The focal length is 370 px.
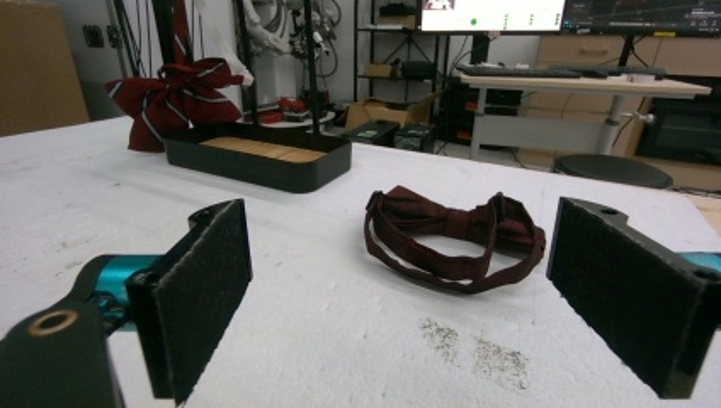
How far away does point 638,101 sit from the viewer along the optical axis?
2.054 meters

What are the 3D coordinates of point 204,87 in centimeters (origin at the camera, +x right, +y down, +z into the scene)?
(-18.2, -13.6, 43.1)

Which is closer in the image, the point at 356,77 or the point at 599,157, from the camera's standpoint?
the point at 599,157

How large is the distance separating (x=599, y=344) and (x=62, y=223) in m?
0.363

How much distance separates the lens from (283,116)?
297.3cm

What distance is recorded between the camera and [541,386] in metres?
0.155

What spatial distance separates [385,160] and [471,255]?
0.208 meters

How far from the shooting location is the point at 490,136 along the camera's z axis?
1.851 meters

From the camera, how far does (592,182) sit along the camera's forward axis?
37.7 centimetres

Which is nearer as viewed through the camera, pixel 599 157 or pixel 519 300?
pixel 519 300

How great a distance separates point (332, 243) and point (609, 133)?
183.5 centimetres

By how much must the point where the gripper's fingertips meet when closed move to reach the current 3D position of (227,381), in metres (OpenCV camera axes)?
(-0.065, 0.069, 0.043)

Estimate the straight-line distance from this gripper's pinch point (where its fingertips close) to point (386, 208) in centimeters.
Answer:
16.1

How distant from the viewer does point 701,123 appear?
6.635ft

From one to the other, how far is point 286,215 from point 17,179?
28.7cm

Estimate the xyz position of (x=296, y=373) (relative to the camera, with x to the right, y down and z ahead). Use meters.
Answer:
(-0.028, 0.074, 0.160)

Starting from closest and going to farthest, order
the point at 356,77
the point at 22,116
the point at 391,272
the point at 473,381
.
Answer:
1. the point at 473,381
2. the point at 391,272
3. the point at 22,116
4. the point at 356,77

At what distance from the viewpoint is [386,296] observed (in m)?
0.208

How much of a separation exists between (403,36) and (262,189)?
3.201 m

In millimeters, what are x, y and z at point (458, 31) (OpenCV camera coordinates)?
(427, -752, 1610)

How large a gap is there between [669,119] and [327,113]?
2.363m

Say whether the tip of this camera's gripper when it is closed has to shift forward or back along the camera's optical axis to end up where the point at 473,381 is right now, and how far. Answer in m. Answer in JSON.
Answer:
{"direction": "forward", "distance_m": 0.045}

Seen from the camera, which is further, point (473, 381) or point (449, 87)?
point (449, 87)

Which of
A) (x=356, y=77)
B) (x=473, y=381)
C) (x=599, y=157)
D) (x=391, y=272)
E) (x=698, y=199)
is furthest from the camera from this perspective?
(x=356, y=77)

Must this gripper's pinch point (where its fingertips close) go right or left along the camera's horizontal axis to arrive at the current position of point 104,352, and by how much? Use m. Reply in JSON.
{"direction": "left", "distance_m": 0.043}

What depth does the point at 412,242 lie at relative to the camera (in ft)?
0.771

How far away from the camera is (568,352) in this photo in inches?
6.77
